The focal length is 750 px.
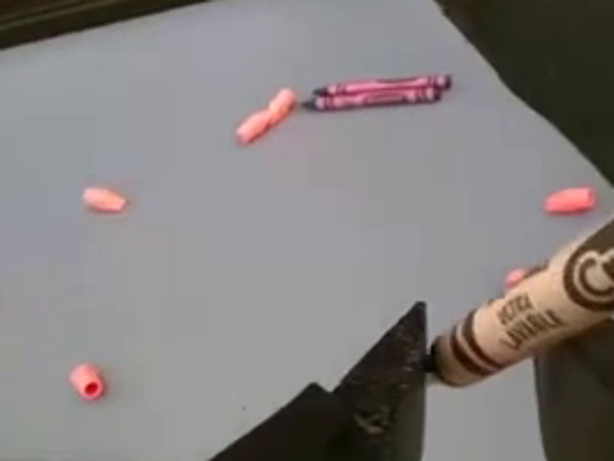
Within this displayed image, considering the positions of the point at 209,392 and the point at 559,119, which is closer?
the point at 559,119

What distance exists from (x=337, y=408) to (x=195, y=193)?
0.413 meters

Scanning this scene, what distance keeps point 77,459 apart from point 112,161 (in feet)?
0.692

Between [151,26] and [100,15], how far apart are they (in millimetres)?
50

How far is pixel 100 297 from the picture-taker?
44.5 centimetres

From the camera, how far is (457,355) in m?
0.089

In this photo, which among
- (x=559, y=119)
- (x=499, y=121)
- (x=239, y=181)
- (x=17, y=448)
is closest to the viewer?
(x=559, y=119)

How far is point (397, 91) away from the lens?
47.1 cm

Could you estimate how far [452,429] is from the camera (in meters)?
0.330

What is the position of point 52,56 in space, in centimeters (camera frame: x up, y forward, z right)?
(14.0, 62.7, -20.2)

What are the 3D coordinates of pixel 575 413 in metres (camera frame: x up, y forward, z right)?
(-0.022, 0.088, 0.033)

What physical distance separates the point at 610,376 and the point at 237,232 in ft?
1.227

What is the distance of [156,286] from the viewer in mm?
437

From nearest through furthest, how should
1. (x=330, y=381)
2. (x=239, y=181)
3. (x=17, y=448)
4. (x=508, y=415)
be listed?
(x=508, y=415) < (x=330, y=381) < (x=17, y=448) < (x=239, y=181)

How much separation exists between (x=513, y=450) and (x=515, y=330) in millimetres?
259

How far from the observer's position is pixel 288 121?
493 mm

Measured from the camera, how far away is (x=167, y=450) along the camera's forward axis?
0.369 meters

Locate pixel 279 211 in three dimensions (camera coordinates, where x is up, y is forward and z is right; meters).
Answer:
(0.011, 0.445, -0.015)

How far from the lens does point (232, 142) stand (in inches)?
19.56

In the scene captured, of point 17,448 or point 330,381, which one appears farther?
point 17,448

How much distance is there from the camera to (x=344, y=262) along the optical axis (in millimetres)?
407

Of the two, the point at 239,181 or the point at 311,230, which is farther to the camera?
the point at 239,181

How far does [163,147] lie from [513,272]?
0.256 m
